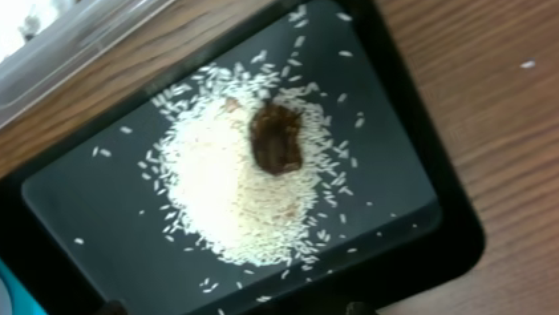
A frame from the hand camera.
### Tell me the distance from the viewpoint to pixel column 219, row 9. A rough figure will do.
That's 25 centimetres.

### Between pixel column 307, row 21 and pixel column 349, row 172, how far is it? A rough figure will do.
Close to 10 centimetres.

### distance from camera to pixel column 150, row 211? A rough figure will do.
It's 29 centimetres away.

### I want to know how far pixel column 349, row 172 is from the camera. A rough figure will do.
Pixel column 349, row 172 sits about 28 centimetres away.

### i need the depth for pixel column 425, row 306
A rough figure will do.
I'd estimate 32 centimetres.

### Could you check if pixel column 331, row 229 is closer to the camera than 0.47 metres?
yes

